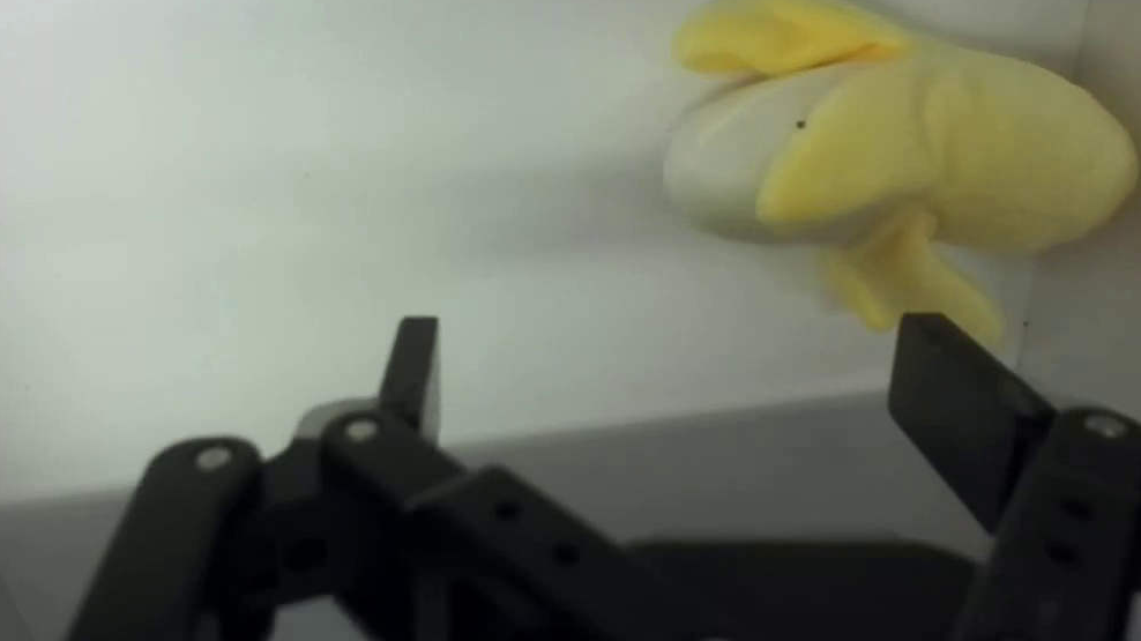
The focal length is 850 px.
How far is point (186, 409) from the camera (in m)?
0.28
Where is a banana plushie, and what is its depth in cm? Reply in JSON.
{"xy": [912, 148], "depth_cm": 19.6}
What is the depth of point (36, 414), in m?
0.28
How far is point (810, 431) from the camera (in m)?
0.30
